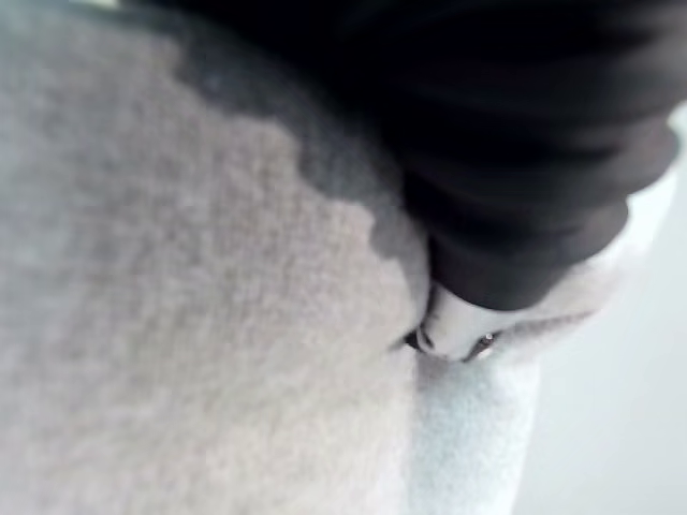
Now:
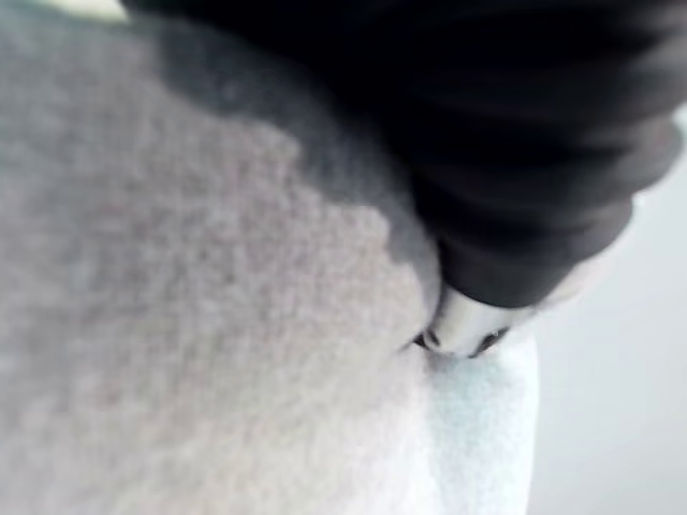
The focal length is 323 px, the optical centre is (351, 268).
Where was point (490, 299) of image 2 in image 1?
on the gripper
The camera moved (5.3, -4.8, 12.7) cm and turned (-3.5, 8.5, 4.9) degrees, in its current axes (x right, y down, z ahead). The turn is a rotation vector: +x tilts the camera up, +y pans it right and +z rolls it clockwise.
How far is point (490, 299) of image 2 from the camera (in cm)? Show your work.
Same point in image 1: it moves with the camera, so can't triangulate
Depth ≈ 7.0 cm
